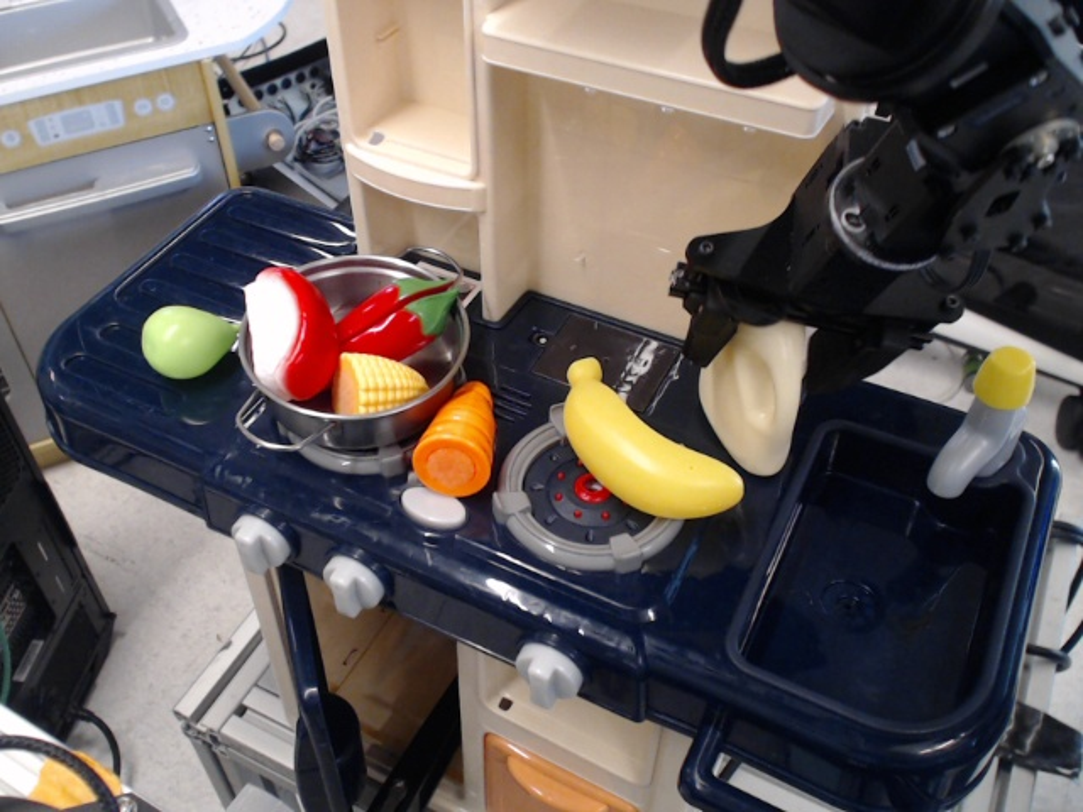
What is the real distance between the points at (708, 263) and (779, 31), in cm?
14.4
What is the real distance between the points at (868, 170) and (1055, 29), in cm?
8.3
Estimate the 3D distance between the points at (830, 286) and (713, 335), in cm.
5.1
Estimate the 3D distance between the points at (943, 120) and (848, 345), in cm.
16.2
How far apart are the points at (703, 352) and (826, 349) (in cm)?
5.6
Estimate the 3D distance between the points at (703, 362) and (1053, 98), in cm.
18.6
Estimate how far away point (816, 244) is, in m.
0.342
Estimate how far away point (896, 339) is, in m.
0.377
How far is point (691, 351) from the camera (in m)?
0.400
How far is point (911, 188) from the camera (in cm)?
29.5
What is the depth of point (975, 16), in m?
0.194
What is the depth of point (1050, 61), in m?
0.224
